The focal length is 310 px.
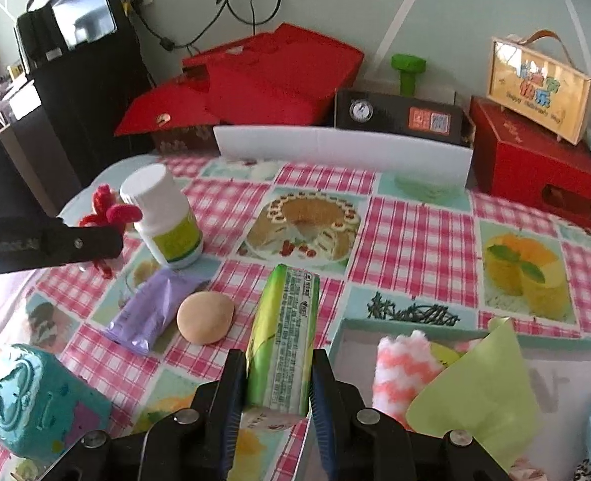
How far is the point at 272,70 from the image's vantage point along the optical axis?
0.447m

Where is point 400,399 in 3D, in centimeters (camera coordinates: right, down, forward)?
(6.3, 9.0, 15.5)

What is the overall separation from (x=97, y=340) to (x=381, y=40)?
72.9 centimetres

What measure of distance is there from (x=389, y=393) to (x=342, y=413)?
3.93 inches

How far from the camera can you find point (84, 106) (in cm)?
55.6

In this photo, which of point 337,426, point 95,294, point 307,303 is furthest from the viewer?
point 95,294

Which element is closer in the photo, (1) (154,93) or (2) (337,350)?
(2) (337,350)

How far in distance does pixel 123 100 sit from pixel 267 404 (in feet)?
2.691

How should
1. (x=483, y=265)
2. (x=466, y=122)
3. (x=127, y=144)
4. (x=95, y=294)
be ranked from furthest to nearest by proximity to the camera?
(x=127, y=144)
(x=466, y=122)
(x=95, y=294)
(x=483, y=265)

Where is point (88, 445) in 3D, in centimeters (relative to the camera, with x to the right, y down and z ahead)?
(-5.2, 5.0, 5.2)

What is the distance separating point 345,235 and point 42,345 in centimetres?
35.9

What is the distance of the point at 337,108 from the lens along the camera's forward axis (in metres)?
0.404

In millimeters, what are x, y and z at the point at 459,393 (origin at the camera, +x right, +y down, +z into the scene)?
(98, 85, 145)

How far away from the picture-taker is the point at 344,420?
74mm

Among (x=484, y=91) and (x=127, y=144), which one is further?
(x=127, y=144)

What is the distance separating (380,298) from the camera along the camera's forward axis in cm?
25.5

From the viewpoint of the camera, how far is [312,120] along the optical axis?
0.435 metres

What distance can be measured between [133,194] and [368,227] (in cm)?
23.2

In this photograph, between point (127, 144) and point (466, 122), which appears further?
point (127, 144)

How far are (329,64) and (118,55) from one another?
534 mm

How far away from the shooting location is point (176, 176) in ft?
1.462

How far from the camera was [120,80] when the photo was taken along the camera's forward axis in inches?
24.47

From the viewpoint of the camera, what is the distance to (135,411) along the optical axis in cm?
19.8
